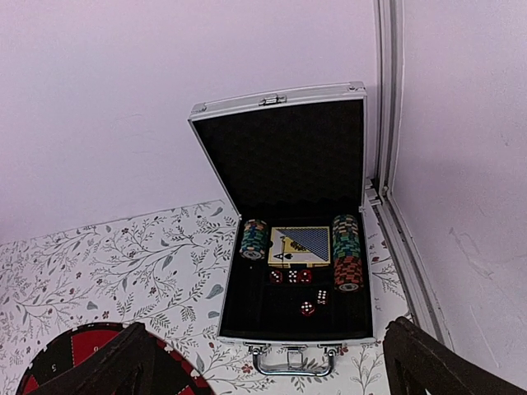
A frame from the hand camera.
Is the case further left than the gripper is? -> no
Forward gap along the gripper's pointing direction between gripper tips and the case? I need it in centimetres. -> 28 cm
